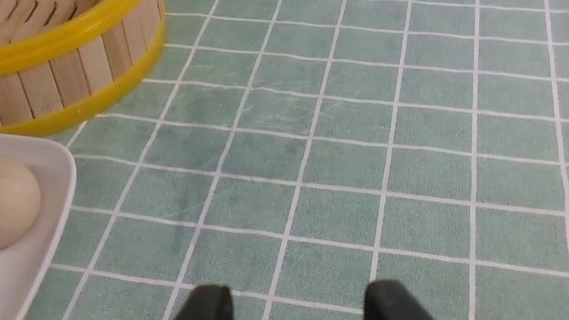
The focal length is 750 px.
How much more remote from the camera is the surface at (550,48) than the surface at (54,162) (inches)? Number only. -> 4.0
Range to the surface at (387,152) (inches)? Number only. -> 17.3
Estimate how far from the lens the surface at (451,101) is. I need it in inches. Number only. -> 18.6
Depth of the surface at (86,201) from the viewer (inches)? Number only. -> 16.3
